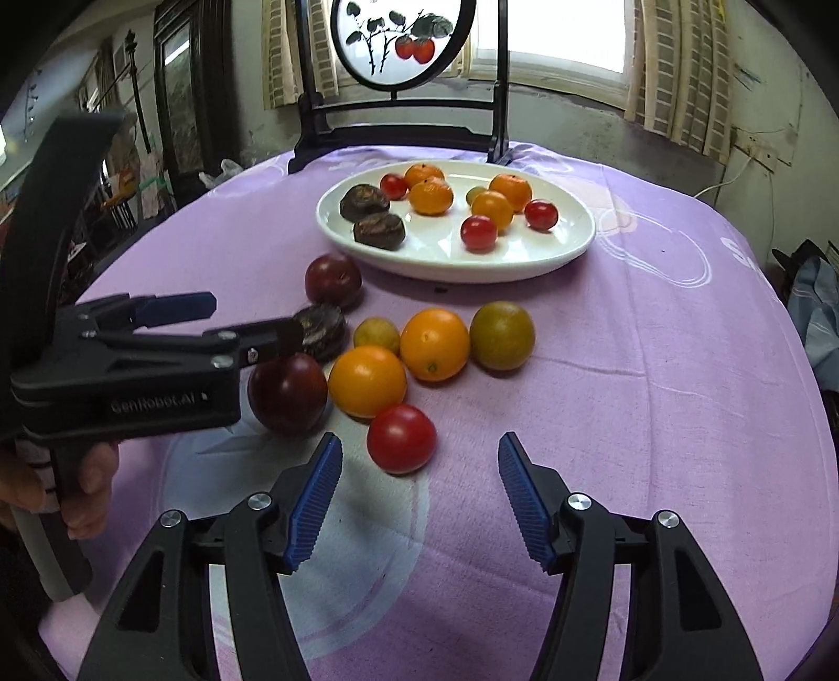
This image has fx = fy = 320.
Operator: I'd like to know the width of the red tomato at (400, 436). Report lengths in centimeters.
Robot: about 3.0 centimeters
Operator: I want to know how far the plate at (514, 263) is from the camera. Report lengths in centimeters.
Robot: about 18.5 centimeters
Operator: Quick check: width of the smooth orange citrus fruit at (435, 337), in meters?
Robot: about 0.035 meters
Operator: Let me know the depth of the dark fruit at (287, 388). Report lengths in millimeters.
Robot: about 136 millimeters
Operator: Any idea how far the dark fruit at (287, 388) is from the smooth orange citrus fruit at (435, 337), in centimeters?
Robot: about 7.5 centimeters
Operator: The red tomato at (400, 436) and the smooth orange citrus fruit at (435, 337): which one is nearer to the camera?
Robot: the red tomato
